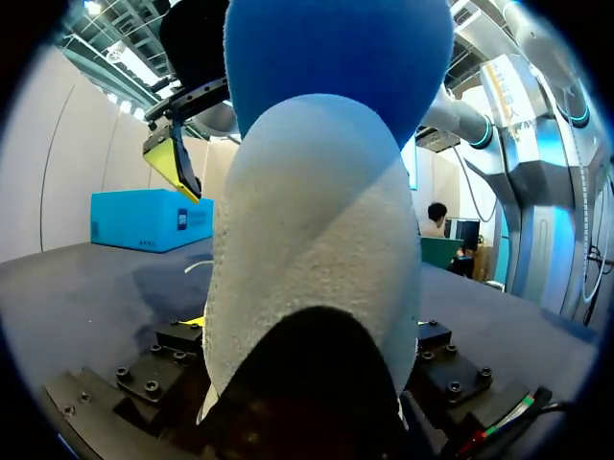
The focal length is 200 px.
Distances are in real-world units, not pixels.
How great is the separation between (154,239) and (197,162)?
95.83 inches

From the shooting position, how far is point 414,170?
1.544m

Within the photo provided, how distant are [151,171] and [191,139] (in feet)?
2.251

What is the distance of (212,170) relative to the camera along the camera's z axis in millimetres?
2400

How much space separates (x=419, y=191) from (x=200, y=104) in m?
2.481

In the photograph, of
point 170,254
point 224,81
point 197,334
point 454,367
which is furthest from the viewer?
point 170,254

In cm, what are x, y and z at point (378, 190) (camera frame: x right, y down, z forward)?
(2.2, -1.3, 5.7)

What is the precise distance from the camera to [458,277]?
0.331m

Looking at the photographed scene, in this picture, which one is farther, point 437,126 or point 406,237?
point 437,126

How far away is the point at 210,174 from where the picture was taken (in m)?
2.401

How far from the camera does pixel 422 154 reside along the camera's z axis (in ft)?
6.849

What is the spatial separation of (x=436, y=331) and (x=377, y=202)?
0.072m

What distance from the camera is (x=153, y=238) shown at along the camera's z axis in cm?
35.6

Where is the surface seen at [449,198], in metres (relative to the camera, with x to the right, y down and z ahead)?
(2.029, -0.503, 2.301)

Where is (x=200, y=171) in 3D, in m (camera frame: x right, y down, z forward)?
(-1.389, -0.848, 2.361)

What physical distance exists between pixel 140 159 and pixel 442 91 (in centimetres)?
262.3

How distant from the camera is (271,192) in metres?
0.057

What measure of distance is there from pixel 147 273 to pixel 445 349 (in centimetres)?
34.2

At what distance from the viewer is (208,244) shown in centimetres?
53.7

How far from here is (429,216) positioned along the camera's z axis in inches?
75.62

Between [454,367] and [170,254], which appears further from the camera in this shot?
[170,254]

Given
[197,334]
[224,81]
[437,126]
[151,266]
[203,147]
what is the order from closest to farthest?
[197,334]
[224,81]
[151,266]
[437,126]
[203,147]

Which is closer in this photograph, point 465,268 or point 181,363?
point 181,363
